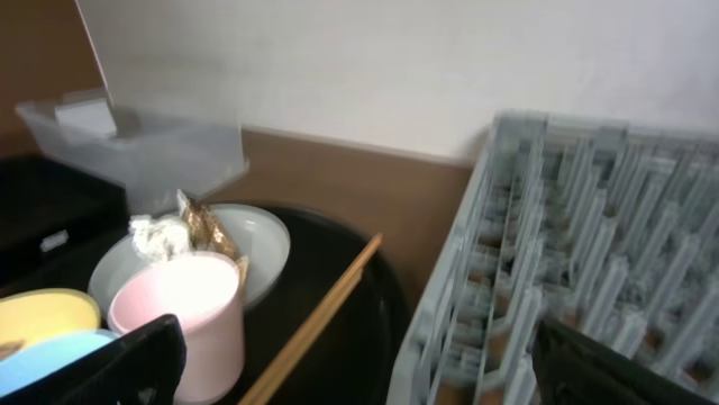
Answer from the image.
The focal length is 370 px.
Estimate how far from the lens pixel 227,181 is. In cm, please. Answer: Pixel 227,181 sits about 57.1 centimeters away.
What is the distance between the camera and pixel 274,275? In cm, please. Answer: Around 36.4 centimeters.
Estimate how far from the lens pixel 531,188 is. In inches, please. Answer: Pixel 531,188 sits about 14.6 inches away.
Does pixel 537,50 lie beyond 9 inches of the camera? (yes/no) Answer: yes
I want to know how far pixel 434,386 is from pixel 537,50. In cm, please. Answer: Around 48.3 centimeters, point to point.
